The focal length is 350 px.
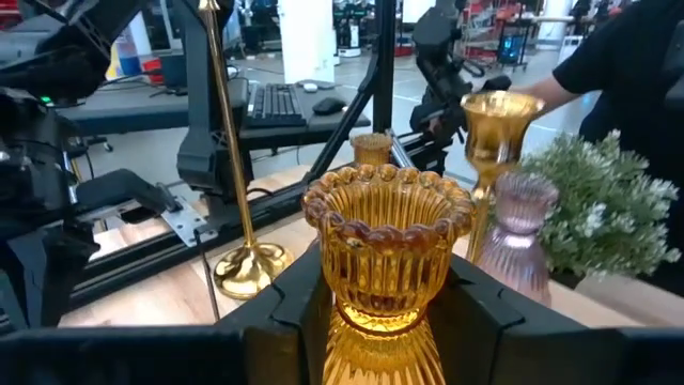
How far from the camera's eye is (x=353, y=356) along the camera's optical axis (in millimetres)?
90

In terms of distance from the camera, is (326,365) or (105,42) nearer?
(326,365)

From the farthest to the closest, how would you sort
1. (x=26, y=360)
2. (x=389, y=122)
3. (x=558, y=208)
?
(x=389, y=122), (x=558, y=208), (x=26, y=360)

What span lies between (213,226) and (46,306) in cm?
28.6

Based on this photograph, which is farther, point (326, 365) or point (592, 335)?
point (326, 365)

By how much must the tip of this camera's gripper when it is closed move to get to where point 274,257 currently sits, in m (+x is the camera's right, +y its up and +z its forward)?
(-0.070, -0.033, 0.182)

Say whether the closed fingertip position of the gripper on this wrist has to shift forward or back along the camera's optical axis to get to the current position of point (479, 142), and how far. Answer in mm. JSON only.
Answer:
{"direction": "forward", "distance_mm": 46}

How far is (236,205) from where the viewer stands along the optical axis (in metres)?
0.563

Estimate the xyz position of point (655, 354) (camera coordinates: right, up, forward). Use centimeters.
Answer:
(3.2, -1.6, 3.6)

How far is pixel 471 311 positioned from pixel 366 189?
0.044 metres

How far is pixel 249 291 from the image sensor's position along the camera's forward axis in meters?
0.267

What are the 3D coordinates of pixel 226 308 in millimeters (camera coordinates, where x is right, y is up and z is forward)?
(-115, -109, 332)

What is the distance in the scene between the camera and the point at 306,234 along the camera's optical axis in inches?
22.93

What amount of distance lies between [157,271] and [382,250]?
0.524 m

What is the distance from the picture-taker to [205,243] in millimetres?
519

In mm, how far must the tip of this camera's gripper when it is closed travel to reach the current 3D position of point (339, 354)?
32

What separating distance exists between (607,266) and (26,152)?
50.2 cm

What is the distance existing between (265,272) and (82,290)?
1.127 ft

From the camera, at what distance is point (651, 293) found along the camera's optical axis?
16.91 inches

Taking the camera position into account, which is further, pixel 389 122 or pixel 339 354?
pixel 389 122

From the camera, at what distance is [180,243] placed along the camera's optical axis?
1.793 feet

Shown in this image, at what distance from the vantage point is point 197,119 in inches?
19.44

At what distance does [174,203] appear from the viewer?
2.022 feet

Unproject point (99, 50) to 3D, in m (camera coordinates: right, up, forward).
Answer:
(-0.244, 0.144, 0.340)

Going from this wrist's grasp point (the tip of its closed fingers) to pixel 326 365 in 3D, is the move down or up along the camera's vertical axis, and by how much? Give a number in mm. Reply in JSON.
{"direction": "down", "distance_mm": 26}

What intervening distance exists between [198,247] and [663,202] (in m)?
0.573

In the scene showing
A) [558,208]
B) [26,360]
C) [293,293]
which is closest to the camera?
[26,360]
